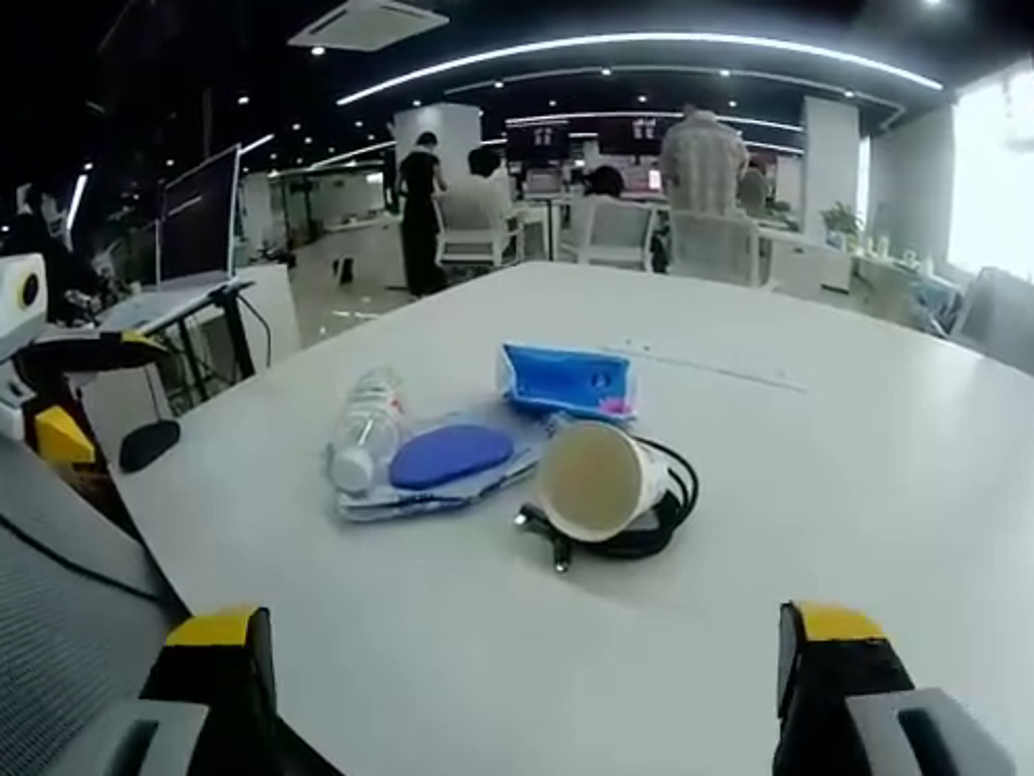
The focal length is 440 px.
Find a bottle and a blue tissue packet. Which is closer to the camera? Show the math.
Bottle: at (371, 431), depth ≈ 34.8 cm
Blue tissue packet: at (587, 385), depth ≈ 44.4 cm
Depths: 34.8 < 44.4
Answer: bottle
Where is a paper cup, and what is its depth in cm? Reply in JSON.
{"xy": [602, 479], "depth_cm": 25.6}
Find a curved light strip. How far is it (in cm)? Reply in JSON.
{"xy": [795, 130], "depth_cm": 380.5}
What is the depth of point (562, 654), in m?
0.221
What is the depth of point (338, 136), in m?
4.678
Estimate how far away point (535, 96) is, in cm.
473.3
